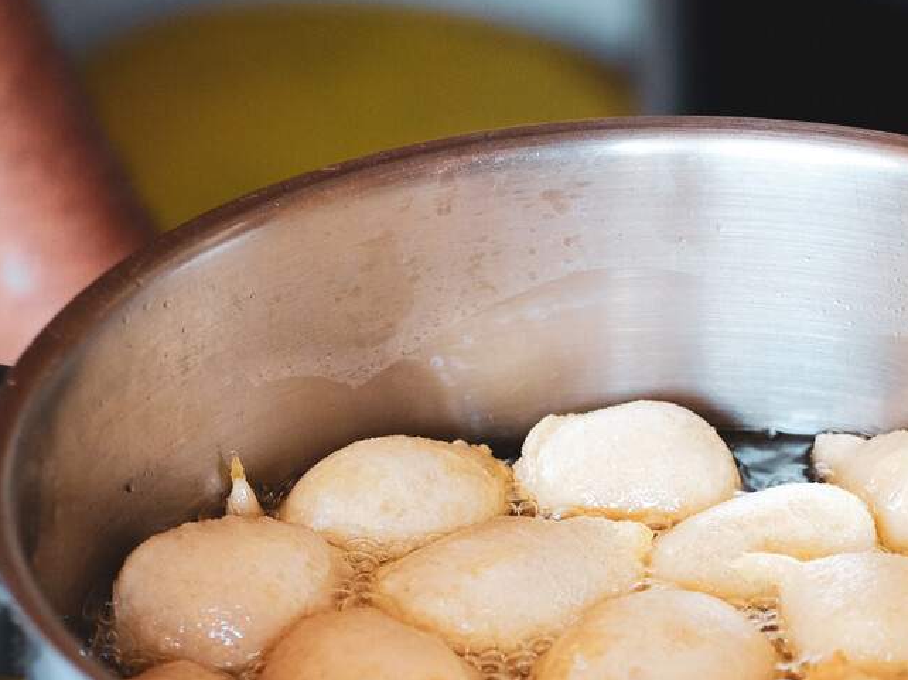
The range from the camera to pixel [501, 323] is 30.8 in.
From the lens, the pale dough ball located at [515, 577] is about 29.1 in away.
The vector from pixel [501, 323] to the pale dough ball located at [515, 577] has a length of 2.8 in.
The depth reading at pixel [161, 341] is 28.4 in.
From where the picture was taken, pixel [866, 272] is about 30.2 in away.
